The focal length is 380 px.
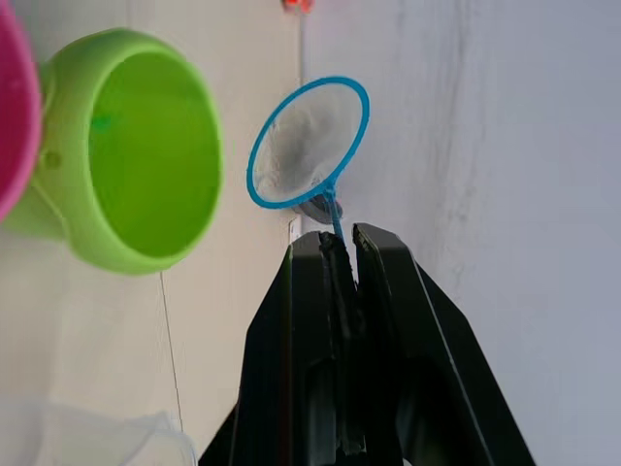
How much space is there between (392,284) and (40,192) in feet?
0.519

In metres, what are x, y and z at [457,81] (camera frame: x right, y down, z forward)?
(0.219, -0.222, 0.559)

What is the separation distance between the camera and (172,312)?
0.355 m

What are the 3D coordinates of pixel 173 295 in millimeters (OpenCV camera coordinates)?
(-129, 61, 354)

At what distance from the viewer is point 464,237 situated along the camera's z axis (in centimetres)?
61.2

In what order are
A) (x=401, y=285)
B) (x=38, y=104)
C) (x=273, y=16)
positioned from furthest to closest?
(x=273, y=16) > (x=38, y=104) > (x=401, y=285)

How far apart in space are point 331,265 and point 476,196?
57.7cm

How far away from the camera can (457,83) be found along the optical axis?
22.04 inches

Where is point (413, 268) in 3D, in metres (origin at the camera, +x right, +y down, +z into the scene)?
(0.019, 0.007, 0.069)

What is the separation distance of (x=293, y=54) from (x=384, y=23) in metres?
0.142

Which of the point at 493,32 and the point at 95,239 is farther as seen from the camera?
the point at 493,32

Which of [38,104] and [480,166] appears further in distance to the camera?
[480,166]

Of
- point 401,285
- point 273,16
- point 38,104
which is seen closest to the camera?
point 401,285

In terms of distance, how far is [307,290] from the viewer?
0.216 feet

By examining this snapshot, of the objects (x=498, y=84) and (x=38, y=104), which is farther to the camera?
(x=498, y=84)

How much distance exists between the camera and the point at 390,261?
7.0cm

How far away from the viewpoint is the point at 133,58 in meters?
0.179

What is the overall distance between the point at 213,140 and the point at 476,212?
1.635 feet

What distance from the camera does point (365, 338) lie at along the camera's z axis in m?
0.064

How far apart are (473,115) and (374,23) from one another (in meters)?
0.201

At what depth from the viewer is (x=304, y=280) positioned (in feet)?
0.224

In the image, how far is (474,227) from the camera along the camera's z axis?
1.977ft

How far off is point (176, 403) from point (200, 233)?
0.779ft
